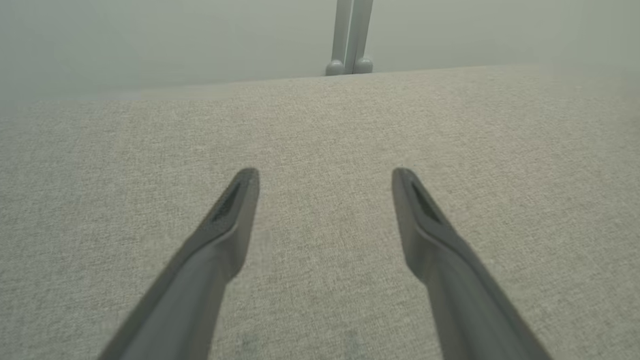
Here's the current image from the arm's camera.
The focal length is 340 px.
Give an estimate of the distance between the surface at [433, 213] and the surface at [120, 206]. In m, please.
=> 0.196 m
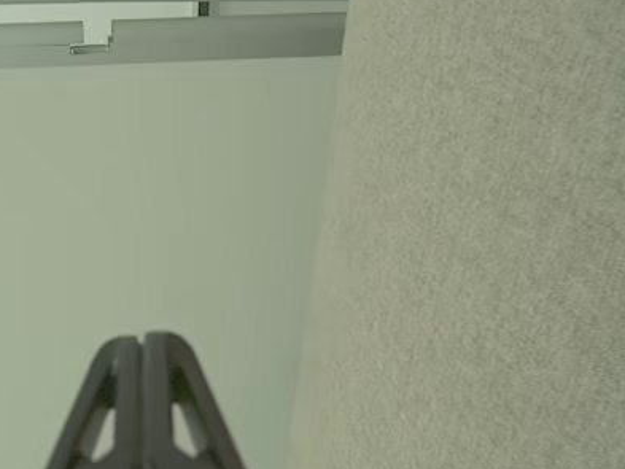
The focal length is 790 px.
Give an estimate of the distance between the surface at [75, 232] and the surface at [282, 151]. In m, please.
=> 0.217 m
